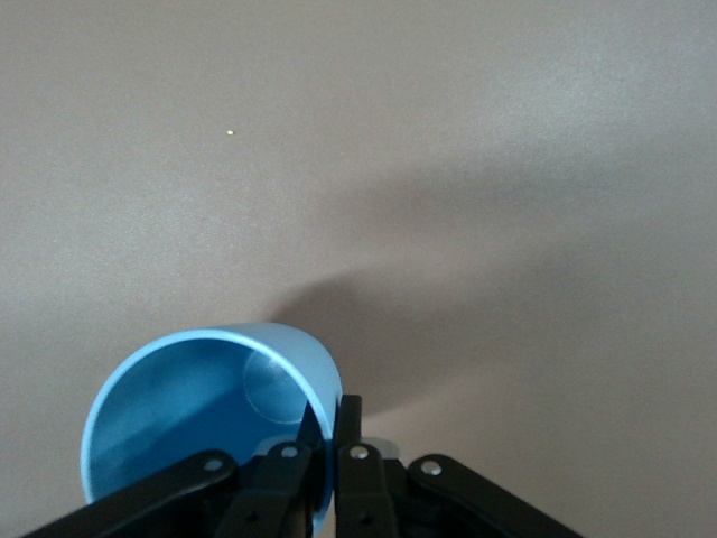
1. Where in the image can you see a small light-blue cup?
(203, 414)
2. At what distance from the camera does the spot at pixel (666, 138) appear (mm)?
Roughly 228 millimetres.
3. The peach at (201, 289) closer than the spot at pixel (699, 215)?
No peach in this image.
